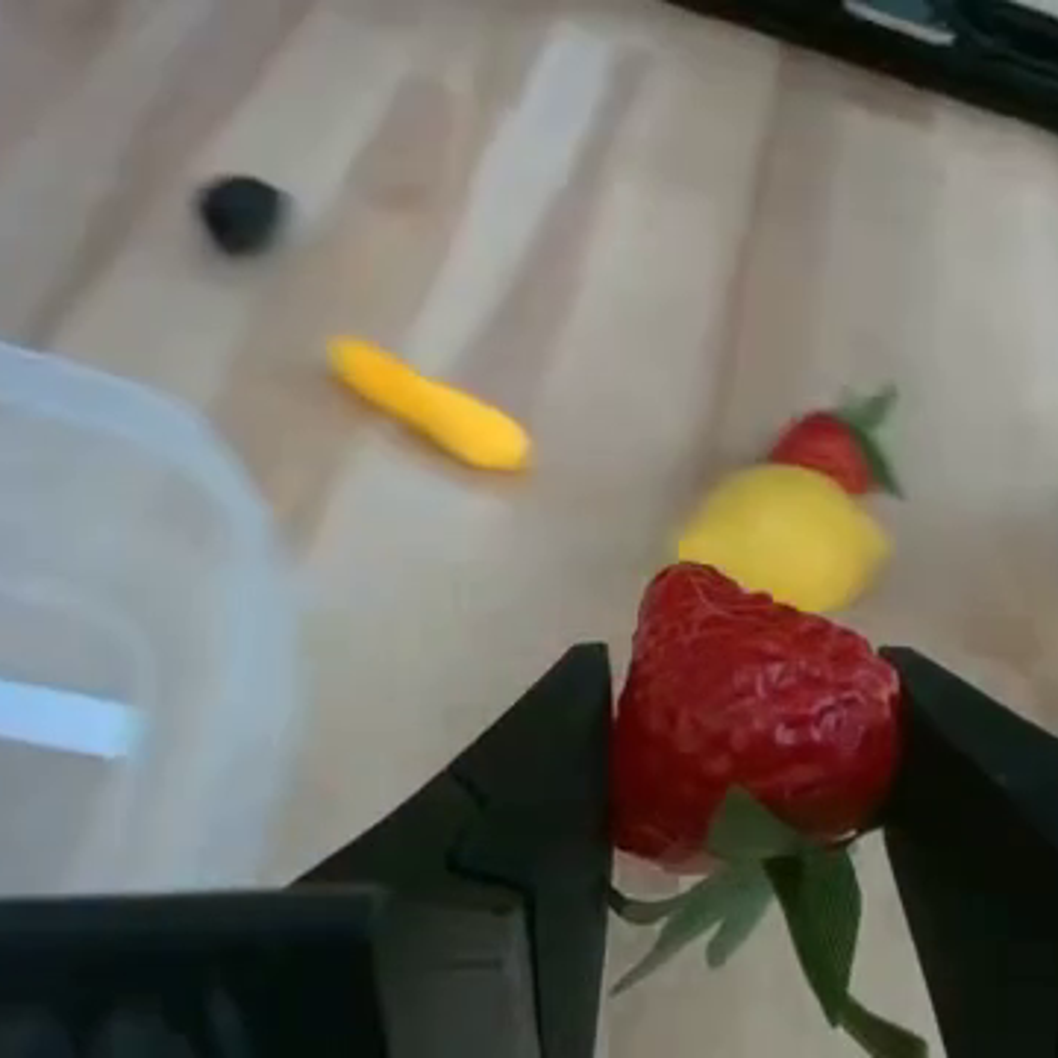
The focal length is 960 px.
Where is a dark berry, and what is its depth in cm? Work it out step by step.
Location: (245, 210)
Endpoints: (200, 220), (285, 208)
Apparent size = sqrt((285 - 200)^2 + (220 - 208)^2) = 86 px
Actual size ≈ 2.5 cm
Distance from the camera = focal length * actual size / apparent size = 960 * 2.5 / 86 = 27.9 cm
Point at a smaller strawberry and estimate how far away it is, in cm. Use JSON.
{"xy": [833, 445], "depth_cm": 26.9}
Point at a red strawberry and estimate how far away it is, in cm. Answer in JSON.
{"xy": [750, 721], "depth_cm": 9.0}
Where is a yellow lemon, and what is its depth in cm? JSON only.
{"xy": [786, 536], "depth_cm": 24.2}
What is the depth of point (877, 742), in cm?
9.3
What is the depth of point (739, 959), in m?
0.219
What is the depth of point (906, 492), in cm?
30.9
